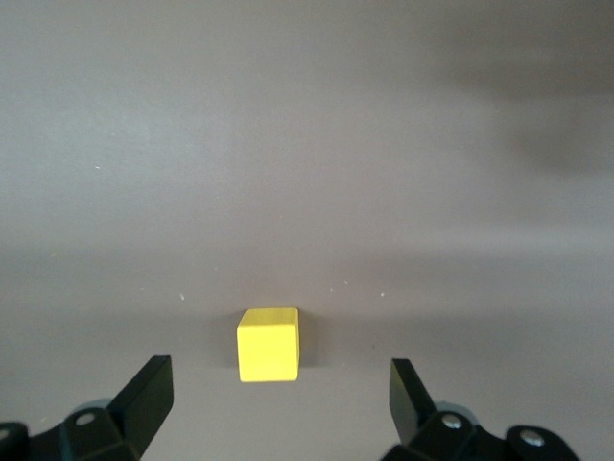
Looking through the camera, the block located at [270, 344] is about 31.1 centimetres away.
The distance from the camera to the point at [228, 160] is 34.1 centimetres.
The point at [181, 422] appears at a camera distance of 37.5 centimetres.
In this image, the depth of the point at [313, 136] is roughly 33.7 centimetres.
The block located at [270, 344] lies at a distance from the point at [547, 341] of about 26.8 centimetres.
